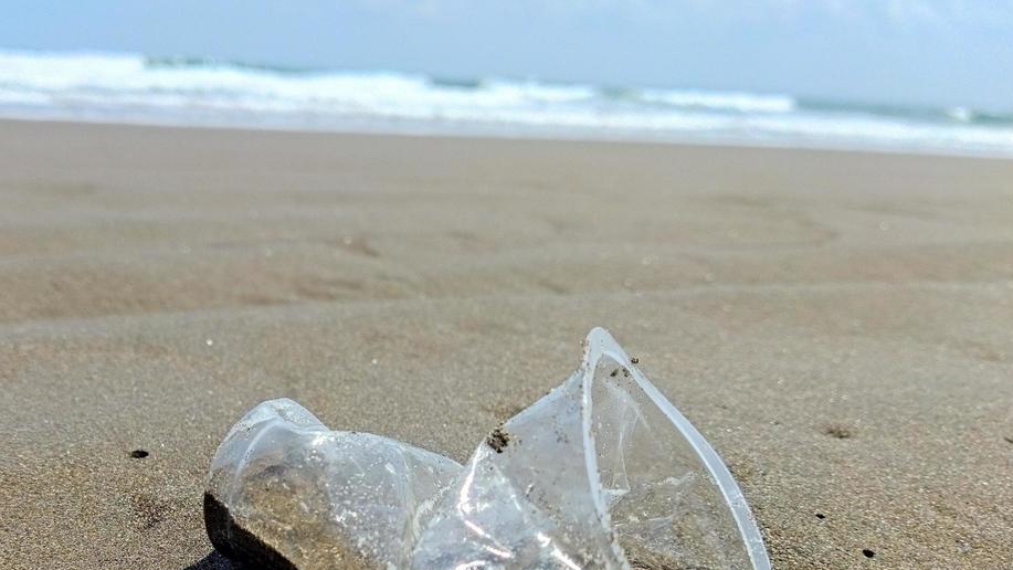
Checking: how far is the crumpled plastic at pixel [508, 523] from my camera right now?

0.329 metres.

